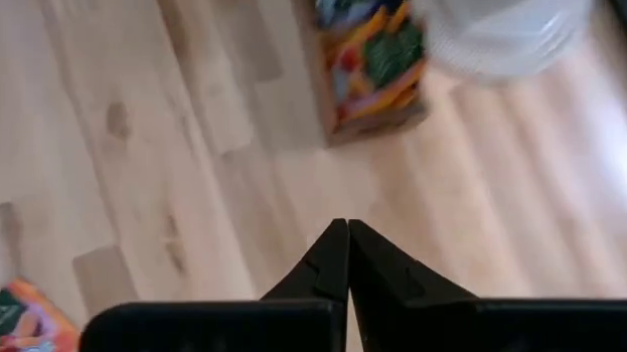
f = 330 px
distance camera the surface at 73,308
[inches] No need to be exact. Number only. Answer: 10
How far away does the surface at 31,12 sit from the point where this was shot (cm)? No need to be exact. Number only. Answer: 29
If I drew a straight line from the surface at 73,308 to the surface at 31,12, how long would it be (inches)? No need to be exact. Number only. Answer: 10
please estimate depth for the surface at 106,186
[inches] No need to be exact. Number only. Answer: 11
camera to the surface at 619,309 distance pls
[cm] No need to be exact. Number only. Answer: 3
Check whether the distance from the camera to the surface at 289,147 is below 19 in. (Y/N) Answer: Y.
